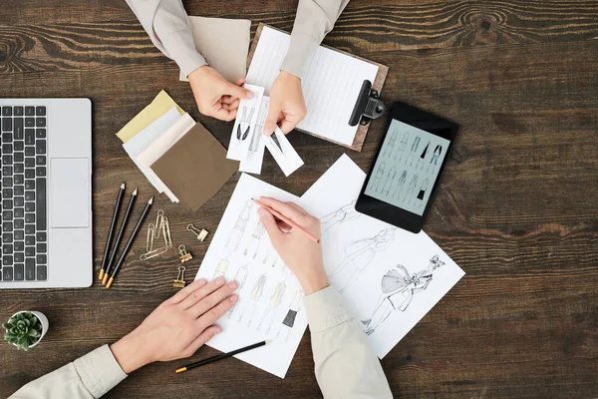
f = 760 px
A gripper closing on the digital tablet needs an opening of about 0.1 meters.
Taking the digital tablet and the sharpened pencil at 112,230 at their real sizes, the bigger is the digital tablet.
The physical length of the lined white paper comes to roughly 0.2 meters.
